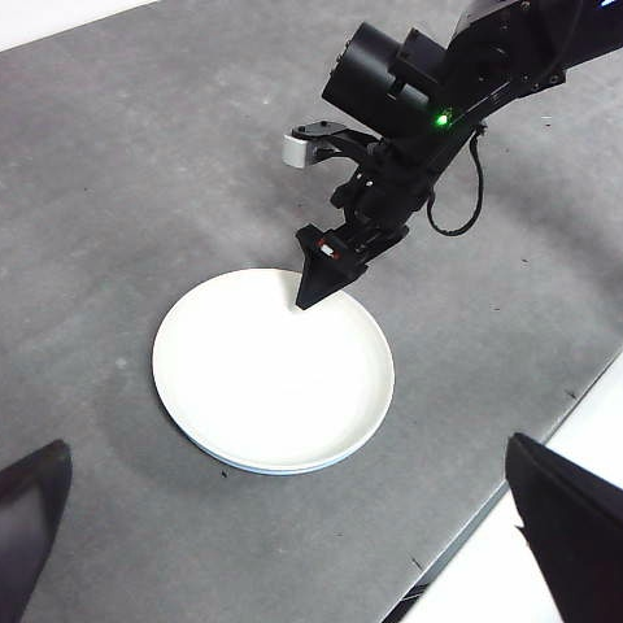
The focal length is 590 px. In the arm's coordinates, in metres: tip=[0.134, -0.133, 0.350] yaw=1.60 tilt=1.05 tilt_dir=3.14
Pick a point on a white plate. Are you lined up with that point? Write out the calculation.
White plate: pixel (279, 388)
Going straight down, the gripper lands: below the picture
Offset right in the picture ~ 0.006 m
Offset up in the picture ~ 0.215 m
Picture right, in the arm's axes = (cos(yaw), sin(yaw)) = (cos(1.60), sin(1.60)) = (-0.029, 1.000)
Picture up, in the arm's axes = (-sin(yaw), cos(yaw)) = (-1.000, -0.029)
Move = offset right * picture right + offset up * picture up = 0.006 * (-0.029, 1.000) + 0.215 * (-1.000, -0.029) = (-0.215, 0.000) m
Target = tip + move = (0.134, -0.133) + (-0.215, 0.000) = (-0.081, -0.133) m
Length of the move = sqrt((-0.215)**2 + 0.000**2) = 0.215 m
Lined up (within 0.02 m)? 0.215 >= 0.02, so no
